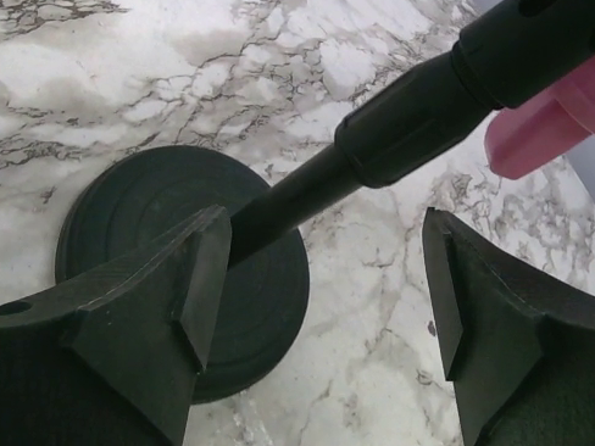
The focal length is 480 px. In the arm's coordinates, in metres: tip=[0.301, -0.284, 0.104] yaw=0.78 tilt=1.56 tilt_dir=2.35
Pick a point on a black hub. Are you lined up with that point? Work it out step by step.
Black hub: at (149, 191)
Going straight down, the gripper lands at: (325, 221)
Offset right in the image ≈ -0.034 m
Offset up in the image ≈ 0.035 m
Image right, in the arm's axes = (cos(yaw), sin(yaw)) = (cos(0.78), sin(0.78)) = (0.711, 0.703)
Image up, in the arm's axes = (-sin(yaw), cos(yaw)) = (-0.703, 0.711)
Move = offset right · image right + offset up · image up = -0.034 · (0.711, 0.703) + 0.035 · (-0.703, 0.711) = (-0.049, 0.001) m
Goal = tip + move = (0.301, -0.284) + (-0.049, 0.001) = (0.252, -0.283) m
Length of the move = √((-0.049)² + 0.001²) = 0.049 m
Lined up (within 0.02 m)? 0.049 ≥ 0.02, so no
